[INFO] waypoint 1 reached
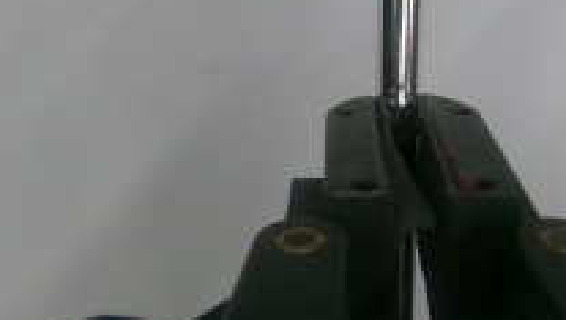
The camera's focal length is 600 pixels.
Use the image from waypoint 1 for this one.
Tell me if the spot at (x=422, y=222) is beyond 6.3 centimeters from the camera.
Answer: Yep
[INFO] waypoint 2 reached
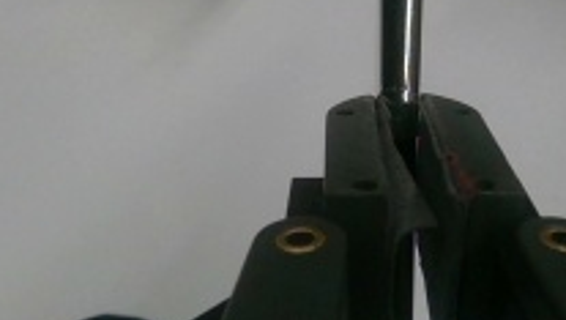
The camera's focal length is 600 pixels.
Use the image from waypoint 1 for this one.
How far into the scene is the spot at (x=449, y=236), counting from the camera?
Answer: Around 7.9 centimeters
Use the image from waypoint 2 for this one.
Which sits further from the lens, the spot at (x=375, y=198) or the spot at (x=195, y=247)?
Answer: The spot at (x=195, y=247)
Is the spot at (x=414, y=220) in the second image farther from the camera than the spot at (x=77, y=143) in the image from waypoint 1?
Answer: Nope
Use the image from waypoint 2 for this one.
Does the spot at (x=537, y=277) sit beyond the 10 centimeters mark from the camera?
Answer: Nope
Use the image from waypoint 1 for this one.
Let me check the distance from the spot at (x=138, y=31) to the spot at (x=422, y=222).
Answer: Around 12.5 centimeters
